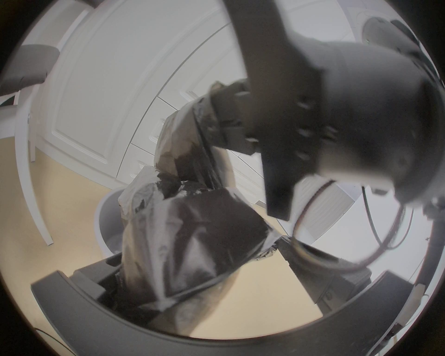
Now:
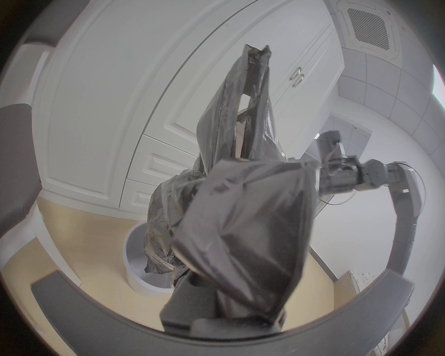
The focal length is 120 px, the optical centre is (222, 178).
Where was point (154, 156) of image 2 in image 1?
[164, 123]
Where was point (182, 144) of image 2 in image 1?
hidden
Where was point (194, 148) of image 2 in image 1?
hidden
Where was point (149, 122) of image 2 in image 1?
[165, 86]
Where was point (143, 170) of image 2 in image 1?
[149, 136]
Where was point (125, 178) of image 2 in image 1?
[129, 142]
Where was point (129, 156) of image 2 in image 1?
[138, 118]
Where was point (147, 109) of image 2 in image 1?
[165, 73]
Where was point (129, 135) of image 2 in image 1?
[143, 95]
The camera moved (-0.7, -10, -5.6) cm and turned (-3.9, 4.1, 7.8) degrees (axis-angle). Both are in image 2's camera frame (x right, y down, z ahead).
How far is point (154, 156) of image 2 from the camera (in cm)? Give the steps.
Same point in image 1: (164, 123)
Lens distortion: too large to triangulate
Depth ≈ 38.5 cm
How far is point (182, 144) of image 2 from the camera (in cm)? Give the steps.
Same point in image 1: hidden, so can't triangulate
Depth ≈ 41.1 cm
